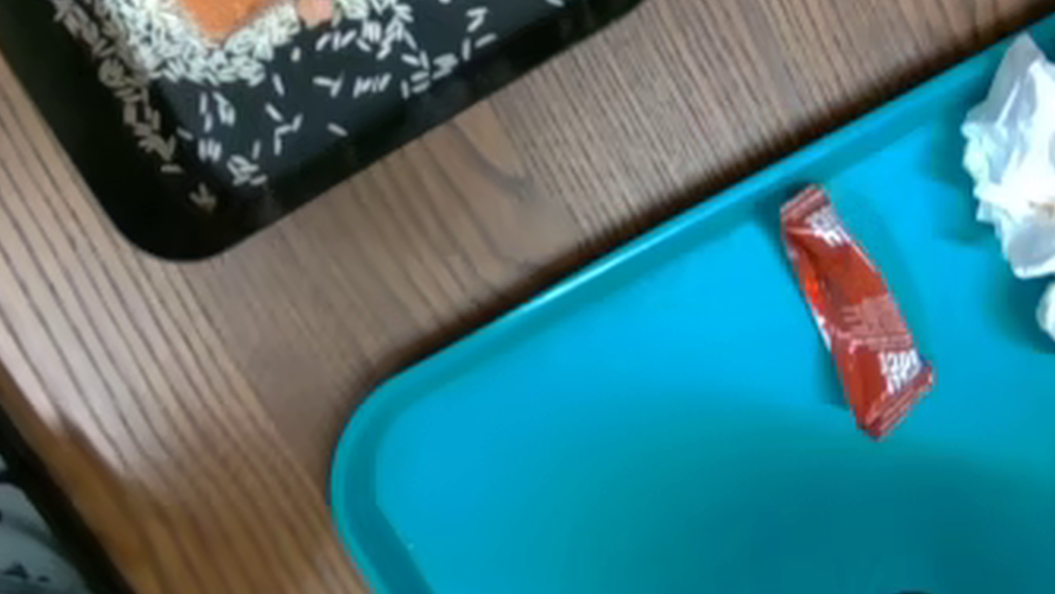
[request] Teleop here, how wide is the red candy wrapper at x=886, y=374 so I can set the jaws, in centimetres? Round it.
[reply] 2 centimetres
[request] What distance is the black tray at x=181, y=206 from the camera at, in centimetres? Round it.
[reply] 35 centimetres
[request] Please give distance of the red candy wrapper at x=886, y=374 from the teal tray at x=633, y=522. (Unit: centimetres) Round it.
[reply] 10 centimetres
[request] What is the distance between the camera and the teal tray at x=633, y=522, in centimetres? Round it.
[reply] 37 centimetres
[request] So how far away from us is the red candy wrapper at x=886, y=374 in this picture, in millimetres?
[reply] 332 millimetres
